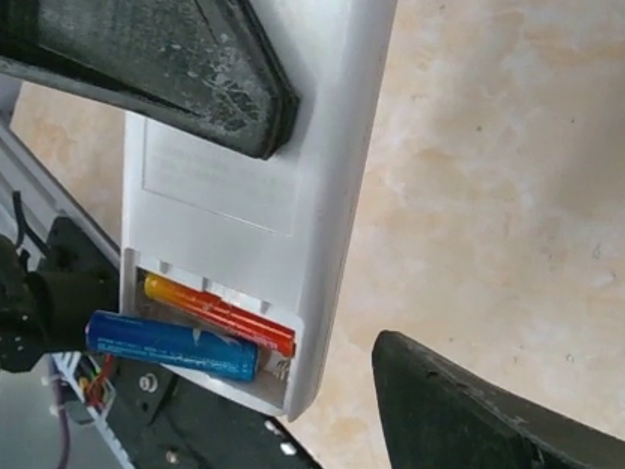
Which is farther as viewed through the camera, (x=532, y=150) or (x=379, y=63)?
(x=532, y=150)

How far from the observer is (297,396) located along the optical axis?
147 millimetres

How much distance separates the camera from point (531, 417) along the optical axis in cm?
9.9

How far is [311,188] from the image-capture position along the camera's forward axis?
12.5 cm

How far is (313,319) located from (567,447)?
61mm

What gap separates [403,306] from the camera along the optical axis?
0.346 metres

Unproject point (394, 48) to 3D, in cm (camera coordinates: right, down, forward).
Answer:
(4.1, -9.8, 35.8)

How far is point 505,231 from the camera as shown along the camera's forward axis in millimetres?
317

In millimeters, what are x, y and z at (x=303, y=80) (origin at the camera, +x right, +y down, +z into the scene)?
(-2, -28, 118)

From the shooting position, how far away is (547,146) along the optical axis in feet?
1.011

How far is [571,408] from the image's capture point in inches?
11.65

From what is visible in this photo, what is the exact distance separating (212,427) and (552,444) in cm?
36.0

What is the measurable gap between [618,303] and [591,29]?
4.58 inches

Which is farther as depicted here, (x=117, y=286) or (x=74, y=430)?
(x=74, y=430)

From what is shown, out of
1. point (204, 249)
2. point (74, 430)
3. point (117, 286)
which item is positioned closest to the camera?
point (204, 249)

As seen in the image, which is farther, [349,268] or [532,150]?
[349,268]

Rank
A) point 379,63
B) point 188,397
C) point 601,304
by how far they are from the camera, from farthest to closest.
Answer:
point 188,397 → point 601,304 → point 379,63

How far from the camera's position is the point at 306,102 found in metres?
0.119

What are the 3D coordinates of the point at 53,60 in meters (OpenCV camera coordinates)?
(-0.053, -0.036, 0.126)

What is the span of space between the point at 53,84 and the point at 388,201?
0.809ft

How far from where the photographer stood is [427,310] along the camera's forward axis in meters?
0.338

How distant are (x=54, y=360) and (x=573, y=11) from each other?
0.464 metres
